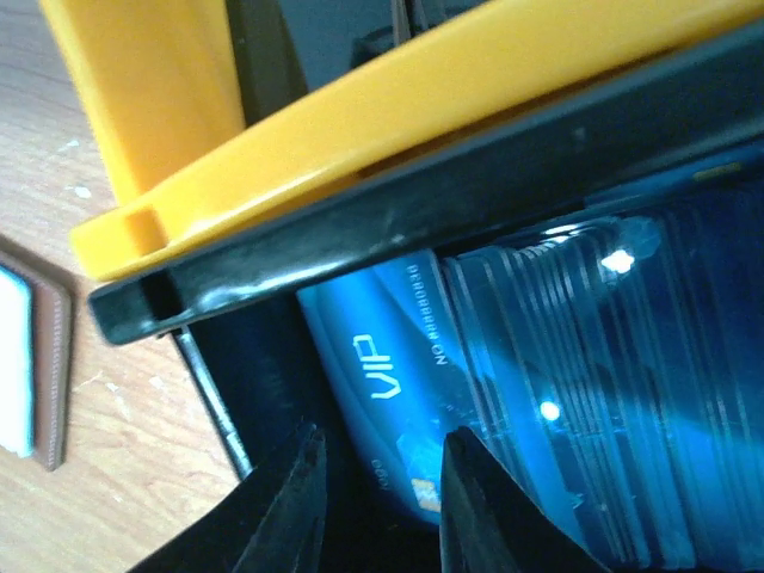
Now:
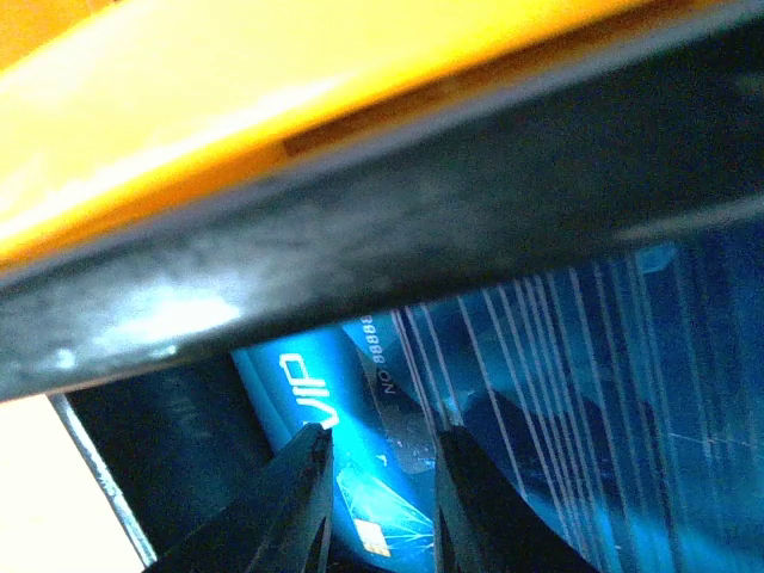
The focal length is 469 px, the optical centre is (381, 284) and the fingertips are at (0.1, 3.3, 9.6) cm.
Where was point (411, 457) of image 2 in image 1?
[459, 419]
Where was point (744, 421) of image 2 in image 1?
[730, 385]
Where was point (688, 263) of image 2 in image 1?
[671, 251]
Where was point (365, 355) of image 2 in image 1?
[422, 332]
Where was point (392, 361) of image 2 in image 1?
[443, 337]
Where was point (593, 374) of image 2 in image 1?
[606, 340]
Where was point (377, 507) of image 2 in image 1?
[431, 466]
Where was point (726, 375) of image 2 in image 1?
[716, 339]
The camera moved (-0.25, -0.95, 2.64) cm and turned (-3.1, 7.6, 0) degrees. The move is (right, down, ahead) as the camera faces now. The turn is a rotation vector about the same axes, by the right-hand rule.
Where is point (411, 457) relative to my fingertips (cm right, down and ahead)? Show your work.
In image 1: (459, 419)
Lens distortion: small
Without the rotation = (459, 419) rotated by (3.1, -7.6, 0) degrees = (395, 390)
Shift in y = 390 - 457 = -67 px
Pixels from centre = 390 - 284 = 106 px
Depth = (focal length × move down - pixels from centre × move ahead) / shift = (469 × (-0.95) - 106 × 2.64) / (-67) = (-445.55 - 279.84) / (-67) = -725.39 / (-67) = 10.8 cm
Right of the camera = (x - centre x) × depth / focal length = (411 - 381) × 10.8 / 469 = 0.7 cm
Down from the camera = (y - centre y) × depth / focal length = (457 - 284) × 10.8 / 469 = 4.0 cm
Offset = (right, down, depth) - fingertips = (0.7, 4.0, 10.8) - (0.1, 3.3, 9.6) = (0.6, 0.7, 1.2) cm
If I closed now, would that point be between the fingertips? maybe
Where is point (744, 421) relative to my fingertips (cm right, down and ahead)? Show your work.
In image 1: (730, 385)
Lens distortion: small
Without the rotation = (730, 385) rotated by (3.1, -7.6, 0) degrees = (639, 352)
Shift in x = 639 - 744 = -105 px
Pixels from centre = 639 - 381 = 258 px
Depth = (focal length × move right - pixels from centre × move ahead) / shift = (469 × (-0.25) - 258 × 2.64) / (-105) = (-117.25 - 681.12) / (-105) = -798.37 / (-105) = 7.6 cm
Right of the camera = (x - centre x) × depth / focal length = (744 - 381) × 7.6 / 469 = 5.9 cm
Down from the camera = (y - centre y) × depth / focal length = (421 - 284) × 7.6 / 469 = 2.2 cm
Offset = (right, down, depth) - fingertips = (5.9, 2.2, 7.6) - (0.1, 3.3, 9.6) = (5.8, -1.1, -2.0) cm
If I closed now, would that point be between the fingertips? no
